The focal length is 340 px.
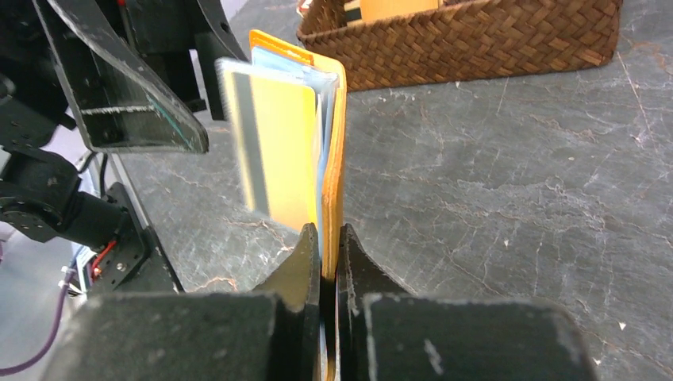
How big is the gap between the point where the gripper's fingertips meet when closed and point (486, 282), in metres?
0.135

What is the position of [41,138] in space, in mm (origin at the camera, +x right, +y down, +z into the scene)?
(-243, -44, 281)

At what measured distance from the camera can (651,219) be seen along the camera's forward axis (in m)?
0.199

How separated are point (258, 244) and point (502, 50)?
27.5 cm

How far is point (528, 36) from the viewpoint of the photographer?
0.826 feet

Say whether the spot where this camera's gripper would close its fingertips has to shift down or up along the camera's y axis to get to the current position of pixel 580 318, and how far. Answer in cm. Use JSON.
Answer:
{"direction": "down", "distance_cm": 5.6}

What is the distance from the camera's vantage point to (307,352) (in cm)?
5.2

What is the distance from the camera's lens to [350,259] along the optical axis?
101 mm

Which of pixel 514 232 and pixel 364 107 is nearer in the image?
pixel 514 232

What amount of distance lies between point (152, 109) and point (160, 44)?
0.072m

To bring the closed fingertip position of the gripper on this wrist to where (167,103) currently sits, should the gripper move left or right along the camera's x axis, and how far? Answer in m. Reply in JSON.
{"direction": "left", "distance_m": 0.082}

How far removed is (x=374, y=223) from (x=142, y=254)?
29.9 centimetres

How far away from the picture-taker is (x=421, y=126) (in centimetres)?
31.2

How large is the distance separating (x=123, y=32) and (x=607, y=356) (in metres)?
0.331

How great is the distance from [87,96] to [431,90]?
27.1 cm

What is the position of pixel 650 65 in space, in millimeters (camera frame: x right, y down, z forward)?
(223, -89, 241)

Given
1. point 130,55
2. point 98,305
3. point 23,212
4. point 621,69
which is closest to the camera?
point 98,305

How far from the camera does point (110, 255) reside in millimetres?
444

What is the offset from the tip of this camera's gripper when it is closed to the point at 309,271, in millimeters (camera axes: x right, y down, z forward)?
(-5, 5, -58)

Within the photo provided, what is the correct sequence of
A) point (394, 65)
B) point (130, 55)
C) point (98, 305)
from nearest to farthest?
1. point (98, 305)
2. point (130, 55)
3. point (394, 65)

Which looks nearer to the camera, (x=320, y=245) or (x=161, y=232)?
(x=320, y=245)

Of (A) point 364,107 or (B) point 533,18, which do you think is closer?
(B) point 533,18

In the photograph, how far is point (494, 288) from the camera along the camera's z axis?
222 millimetres

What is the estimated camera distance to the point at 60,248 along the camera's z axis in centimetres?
54.0

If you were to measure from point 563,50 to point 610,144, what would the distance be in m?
0.079

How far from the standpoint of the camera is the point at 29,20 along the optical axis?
21.7cm

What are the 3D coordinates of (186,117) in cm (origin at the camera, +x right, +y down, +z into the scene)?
(-7.4, -3.7, 17.1)
